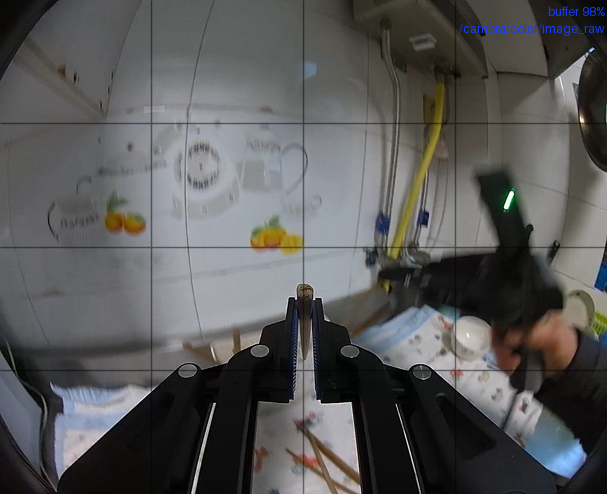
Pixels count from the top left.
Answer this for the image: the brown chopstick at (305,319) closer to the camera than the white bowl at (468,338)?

Yes.

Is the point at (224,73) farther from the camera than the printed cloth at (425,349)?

No.

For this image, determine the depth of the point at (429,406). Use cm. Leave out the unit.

4.8

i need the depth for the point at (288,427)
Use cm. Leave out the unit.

30.1

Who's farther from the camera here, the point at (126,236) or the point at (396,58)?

point at (396,58)

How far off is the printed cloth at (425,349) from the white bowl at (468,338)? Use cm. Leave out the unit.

13.9

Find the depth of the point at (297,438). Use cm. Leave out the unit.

28.0

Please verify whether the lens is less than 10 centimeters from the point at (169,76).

No.

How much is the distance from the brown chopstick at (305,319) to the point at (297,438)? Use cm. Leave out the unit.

31.4

